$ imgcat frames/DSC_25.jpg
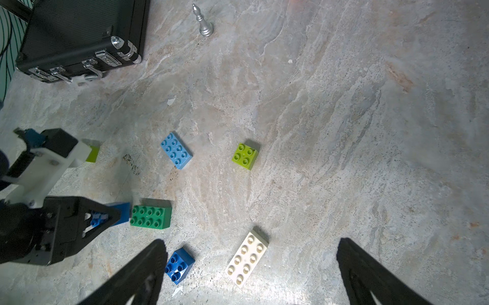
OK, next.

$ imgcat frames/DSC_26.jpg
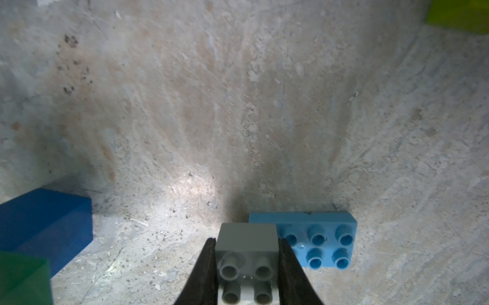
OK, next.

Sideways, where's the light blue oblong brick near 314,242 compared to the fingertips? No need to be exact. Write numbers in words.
Thirty-eight millimetres to the right.

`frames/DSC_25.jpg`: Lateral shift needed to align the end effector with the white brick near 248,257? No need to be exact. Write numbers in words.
Three millimetres to the left.

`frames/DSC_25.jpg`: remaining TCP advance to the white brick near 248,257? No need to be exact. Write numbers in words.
One hundred one millimetres.

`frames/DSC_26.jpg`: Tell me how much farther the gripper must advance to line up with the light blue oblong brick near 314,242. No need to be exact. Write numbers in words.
Six millimetres.

